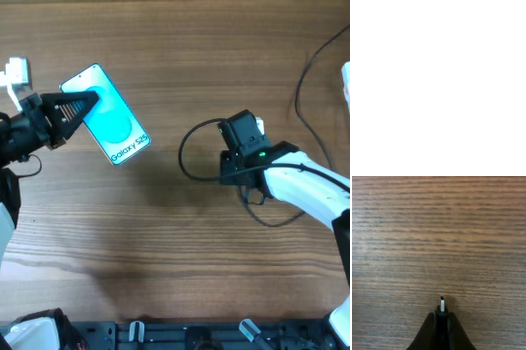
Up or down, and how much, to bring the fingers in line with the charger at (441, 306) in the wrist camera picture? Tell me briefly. Moving 1 cm up aligns it.
